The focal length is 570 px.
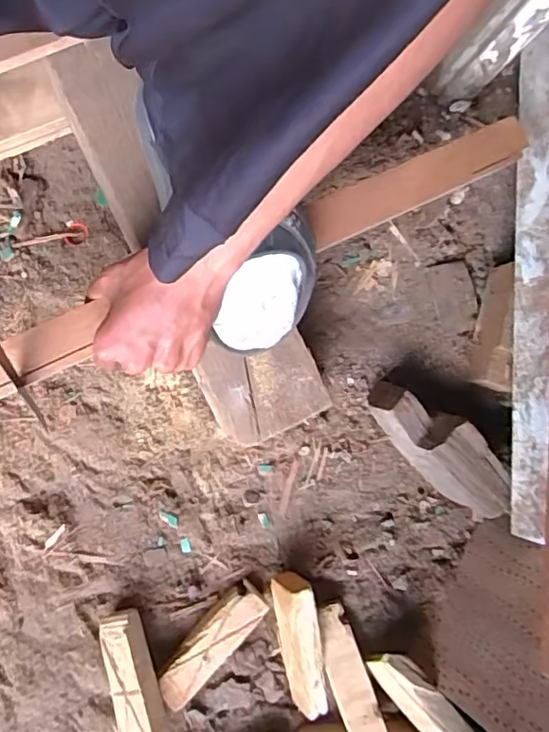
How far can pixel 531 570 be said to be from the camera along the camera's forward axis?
578mm

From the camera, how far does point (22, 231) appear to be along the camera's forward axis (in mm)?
579

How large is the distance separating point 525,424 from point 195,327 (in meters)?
0.33

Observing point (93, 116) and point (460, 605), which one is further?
point (460, 605)

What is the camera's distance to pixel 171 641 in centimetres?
58.5

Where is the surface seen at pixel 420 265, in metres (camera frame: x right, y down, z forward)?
(0.159, -0.117, 0.649)

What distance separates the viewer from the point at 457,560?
629mm

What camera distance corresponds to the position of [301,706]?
587 millimetres

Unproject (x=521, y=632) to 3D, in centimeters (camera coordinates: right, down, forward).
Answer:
(20.3, 21.9, 55.7)

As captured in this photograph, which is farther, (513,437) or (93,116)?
(513,437)

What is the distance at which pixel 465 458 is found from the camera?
1.905ft

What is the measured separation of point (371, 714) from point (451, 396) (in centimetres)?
30.0

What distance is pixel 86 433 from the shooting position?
592 mm

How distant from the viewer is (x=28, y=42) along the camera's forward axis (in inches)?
16.94

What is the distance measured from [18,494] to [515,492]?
479 mm

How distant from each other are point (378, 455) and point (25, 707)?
422 mm

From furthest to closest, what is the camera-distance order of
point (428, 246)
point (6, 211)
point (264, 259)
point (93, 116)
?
point (428, 246) > point (6, 211) > point (93, 116) > point (264, 259)

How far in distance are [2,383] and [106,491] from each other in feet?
0.65

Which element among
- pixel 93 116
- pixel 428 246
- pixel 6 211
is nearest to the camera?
pixel 93 116

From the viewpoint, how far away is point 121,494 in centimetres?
59.5

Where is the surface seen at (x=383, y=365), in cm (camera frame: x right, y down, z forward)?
(11.2, -0.7, 63.6)

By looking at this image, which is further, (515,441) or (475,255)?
(475,255)

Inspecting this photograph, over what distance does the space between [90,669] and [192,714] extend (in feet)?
0.35
